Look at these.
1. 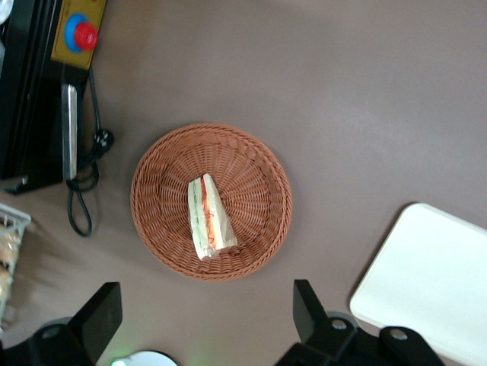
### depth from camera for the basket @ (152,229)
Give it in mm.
Estimated at 565 millimeters.

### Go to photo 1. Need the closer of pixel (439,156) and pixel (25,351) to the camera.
Pixel (25,351), by the look of it.

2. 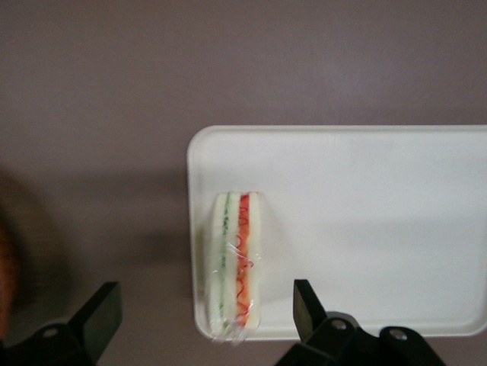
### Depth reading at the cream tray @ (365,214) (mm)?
I'd say 352 millimeters.

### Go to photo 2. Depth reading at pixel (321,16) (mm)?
I'd say 310 millimeters.

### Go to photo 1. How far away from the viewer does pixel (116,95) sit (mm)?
Somewhere near 556 millimeters.

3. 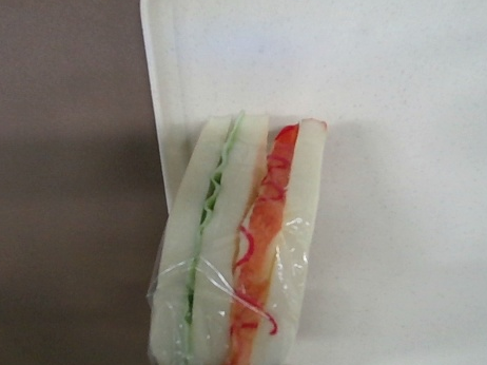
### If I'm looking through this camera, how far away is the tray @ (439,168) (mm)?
It's about 189 millimeters away.

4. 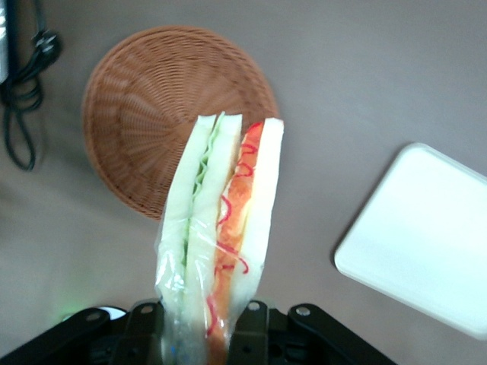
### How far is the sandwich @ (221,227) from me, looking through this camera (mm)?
Depth: 125 millimeters.

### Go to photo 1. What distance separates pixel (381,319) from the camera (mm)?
I'd estimate 605 millimeters.

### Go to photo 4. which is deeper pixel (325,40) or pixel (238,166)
Pixel (325,40) is farther.

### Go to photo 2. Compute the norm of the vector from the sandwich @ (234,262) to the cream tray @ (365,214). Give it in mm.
It's about 168 millimeters.

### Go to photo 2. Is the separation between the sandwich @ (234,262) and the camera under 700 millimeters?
Yes

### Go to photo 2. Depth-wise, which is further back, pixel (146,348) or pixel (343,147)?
Pixel (146,348) is deeper.

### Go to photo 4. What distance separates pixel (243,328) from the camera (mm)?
Approximately 99 millimeters.

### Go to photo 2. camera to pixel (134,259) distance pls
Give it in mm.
364 millimeters, roughly.

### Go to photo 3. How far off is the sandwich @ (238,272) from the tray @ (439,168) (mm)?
~121 millimeters

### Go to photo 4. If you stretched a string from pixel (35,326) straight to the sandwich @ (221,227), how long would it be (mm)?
The distance is about 703 millimeters.

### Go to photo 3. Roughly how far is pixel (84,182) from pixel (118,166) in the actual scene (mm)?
Roughly 21 millimeters in a straight line.

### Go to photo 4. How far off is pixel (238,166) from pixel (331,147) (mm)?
About 386 millimeters apart.

